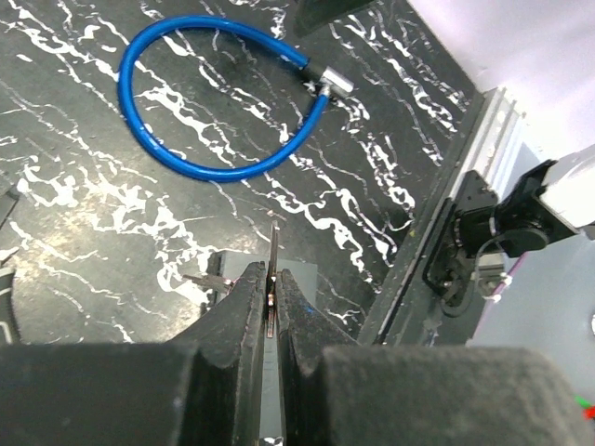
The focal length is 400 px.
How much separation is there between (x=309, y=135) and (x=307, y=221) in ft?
0.32

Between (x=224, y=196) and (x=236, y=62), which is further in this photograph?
(x=236, y=62)

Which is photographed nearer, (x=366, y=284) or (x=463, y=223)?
(x=366, y=284)

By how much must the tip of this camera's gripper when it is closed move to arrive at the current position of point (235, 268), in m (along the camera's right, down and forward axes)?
(-0.045, 0.022, 0.209)

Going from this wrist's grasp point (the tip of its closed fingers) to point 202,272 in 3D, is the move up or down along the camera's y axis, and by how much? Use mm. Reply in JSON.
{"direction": "down", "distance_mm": 27}

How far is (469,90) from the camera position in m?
0.65

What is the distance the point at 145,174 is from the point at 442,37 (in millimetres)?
513

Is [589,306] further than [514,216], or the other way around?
[589,306]

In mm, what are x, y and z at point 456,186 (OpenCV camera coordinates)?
(223, -52, 581)

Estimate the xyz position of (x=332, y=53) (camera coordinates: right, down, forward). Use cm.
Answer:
(4.2, -21.0, 50.1)

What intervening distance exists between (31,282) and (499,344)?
0.57m

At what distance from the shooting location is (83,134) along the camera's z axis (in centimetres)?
33.1

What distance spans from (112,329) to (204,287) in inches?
3.33

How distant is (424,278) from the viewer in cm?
51.3

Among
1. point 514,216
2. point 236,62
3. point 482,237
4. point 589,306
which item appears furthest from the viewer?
point 589,306

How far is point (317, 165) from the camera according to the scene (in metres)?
0.46

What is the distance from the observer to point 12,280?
28.2 cm

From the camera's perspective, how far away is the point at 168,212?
359 mm

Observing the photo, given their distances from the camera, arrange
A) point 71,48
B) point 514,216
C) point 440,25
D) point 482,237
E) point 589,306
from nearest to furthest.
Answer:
point 71,48 → point 514,216 → point 482,237 → point 440,25 → point 589,306

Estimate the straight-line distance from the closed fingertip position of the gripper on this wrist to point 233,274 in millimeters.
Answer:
213

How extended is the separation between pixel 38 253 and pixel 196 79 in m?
0.22

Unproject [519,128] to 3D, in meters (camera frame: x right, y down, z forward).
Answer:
(0.374, -0.160, 0.698)

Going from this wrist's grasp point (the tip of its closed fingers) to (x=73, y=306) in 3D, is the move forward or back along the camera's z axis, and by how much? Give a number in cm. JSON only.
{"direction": "forward", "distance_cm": 15.6}

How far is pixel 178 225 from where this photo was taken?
361 millimetres

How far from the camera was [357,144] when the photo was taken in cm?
49.6

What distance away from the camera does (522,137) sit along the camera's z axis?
27.50 inches

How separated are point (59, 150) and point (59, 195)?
0.126ft
